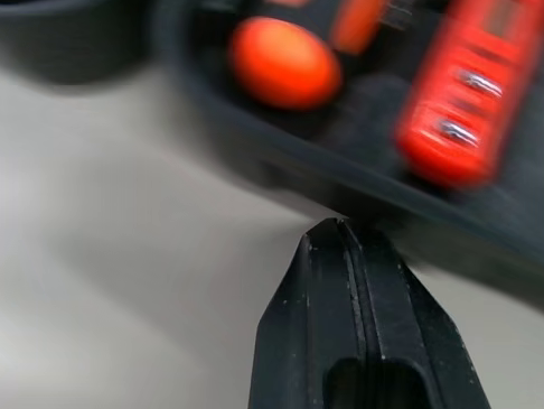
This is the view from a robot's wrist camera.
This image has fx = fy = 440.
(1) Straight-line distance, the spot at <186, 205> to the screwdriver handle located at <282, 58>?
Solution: 41 mm.
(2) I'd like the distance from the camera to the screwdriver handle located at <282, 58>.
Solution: 93 mm.
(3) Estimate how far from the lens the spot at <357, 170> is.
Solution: 71 mm.
